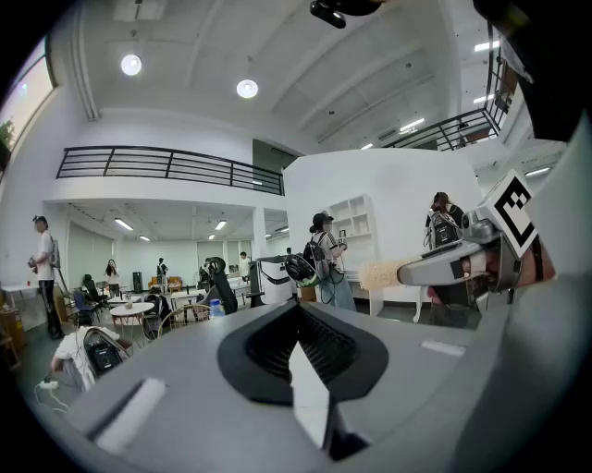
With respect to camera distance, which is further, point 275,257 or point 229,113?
point 229,113

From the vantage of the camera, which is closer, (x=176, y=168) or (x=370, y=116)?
(x=176, y=168)

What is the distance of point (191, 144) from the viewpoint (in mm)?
2667

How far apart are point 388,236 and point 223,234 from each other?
5.797 m

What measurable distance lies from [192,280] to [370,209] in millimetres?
6827

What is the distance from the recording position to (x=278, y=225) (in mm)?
6670

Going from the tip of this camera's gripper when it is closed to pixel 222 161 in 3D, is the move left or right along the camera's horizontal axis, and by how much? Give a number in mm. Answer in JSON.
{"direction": "left", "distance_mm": 1887}

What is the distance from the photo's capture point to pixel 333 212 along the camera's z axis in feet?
8.542

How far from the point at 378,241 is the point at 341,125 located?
566.0 centimetres

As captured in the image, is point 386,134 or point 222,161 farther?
point 386,134

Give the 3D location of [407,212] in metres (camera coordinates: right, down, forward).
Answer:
(1.686, -0.317, 1.753)

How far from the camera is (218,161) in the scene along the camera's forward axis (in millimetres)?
3086

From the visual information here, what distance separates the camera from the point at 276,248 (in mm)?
8132

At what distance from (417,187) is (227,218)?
5008mm

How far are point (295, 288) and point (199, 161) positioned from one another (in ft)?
12.028

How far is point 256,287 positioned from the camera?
2440 millimetres

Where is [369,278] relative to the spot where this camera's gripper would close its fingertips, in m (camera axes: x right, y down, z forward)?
(0.088, 0.004, 0.052)

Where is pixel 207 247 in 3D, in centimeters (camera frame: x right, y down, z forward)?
(-386.3, 58.4, 557.3)

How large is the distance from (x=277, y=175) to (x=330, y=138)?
378.4cm

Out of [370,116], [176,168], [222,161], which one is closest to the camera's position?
[176,168]

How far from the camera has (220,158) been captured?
10.087 feet

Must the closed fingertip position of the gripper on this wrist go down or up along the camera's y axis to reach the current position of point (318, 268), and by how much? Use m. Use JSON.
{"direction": "down", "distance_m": 0.307}

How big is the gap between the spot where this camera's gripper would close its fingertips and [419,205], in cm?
239.7

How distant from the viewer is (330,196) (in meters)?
2.821

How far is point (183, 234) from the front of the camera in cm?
472.6

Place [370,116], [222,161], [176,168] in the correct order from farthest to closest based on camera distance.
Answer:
[370,116] > [222,161] > [176,168]

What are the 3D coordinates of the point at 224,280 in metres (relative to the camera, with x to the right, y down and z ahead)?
(-0.729, 0.480, 1.310)
